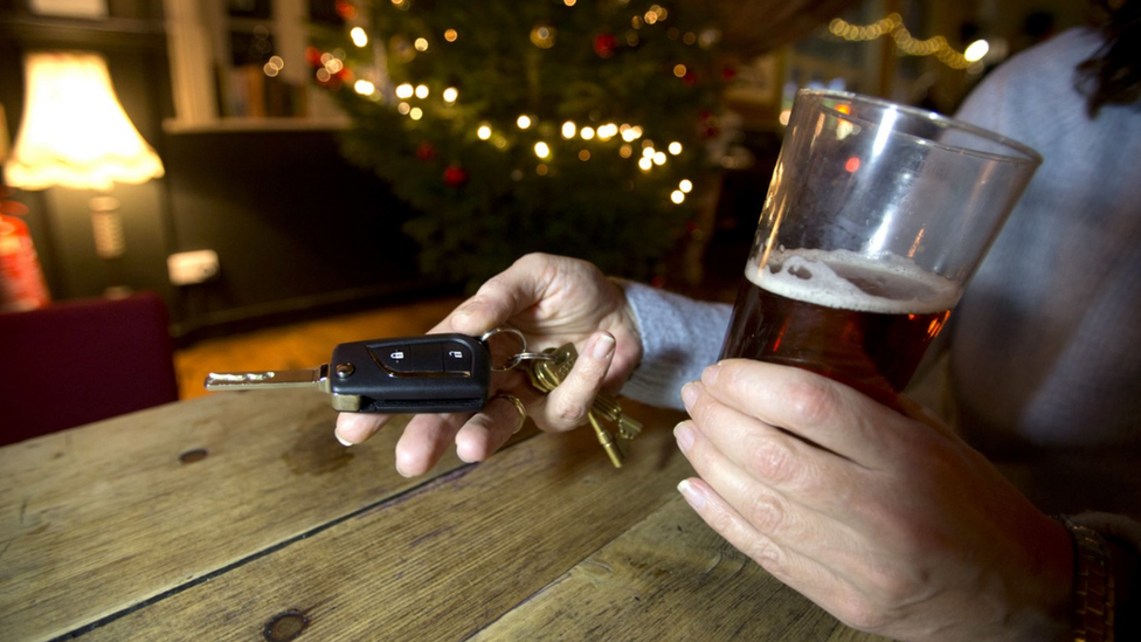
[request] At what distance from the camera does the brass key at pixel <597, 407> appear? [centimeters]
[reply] ~28.0 centimetres
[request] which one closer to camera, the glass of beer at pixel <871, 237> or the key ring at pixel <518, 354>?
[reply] the glass of beer
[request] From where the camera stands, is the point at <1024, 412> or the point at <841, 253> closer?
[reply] the point at <841, 253>
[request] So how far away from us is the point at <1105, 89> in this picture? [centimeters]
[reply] ~30.6 centimetres
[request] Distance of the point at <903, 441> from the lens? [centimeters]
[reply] ~17.9 centimetres
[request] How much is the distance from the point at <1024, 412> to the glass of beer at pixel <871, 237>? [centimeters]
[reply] ~16.7 centimetres
